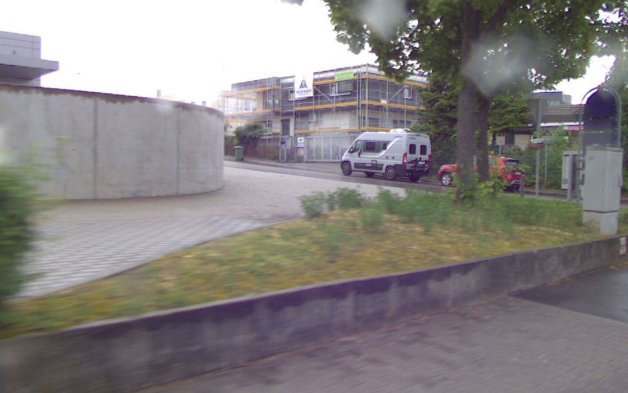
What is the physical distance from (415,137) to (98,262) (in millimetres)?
26798

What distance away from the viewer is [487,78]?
547 inches

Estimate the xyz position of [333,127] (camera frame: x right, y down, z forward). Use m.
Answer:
(1.54, -5.55, 49.67)

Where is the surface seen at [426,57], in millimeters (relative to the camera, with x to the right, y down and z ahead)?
(2657, -3176, 14245)

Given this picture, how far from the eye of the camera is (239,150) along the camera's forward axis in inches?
1827

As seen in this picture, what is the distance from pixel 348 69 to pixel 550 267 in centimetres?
4222

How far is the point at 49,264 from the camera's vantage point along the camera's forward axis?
209 inches

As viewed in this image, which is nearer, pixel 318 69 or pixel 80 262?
pixel 80 262

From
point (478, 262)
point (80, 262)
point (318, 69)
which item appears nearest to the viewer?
point (80, 262)

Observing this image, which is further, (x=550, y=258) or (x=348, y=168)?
(x=348, y=168)

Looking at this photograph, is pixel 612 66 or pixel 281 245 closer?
pixel 281 245

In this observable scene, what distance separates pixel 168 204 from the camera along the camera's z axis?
38.9ft

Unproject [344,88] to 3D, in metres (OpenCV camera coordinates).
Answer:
(2.44, -8.53, 48.57)

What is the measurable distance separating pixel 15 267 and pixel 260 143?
43.7 m

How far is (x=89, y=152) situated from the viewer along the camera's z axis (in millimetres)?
13470

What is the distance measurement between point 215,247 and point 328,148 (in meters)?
44.9

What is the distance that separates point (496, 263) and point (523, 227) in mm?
2378

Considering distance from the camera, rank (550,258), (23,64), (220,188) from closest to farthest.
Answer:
1. (550,258)
2. (220,188)
3. (23,64)

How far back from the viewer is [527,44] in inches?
478

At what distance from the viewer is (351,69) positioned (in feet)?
158

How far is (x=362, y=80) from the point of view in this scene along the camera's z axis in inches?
1899

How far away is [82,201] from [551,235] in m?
9.03

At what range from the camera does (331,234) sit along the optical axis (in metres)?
5.82
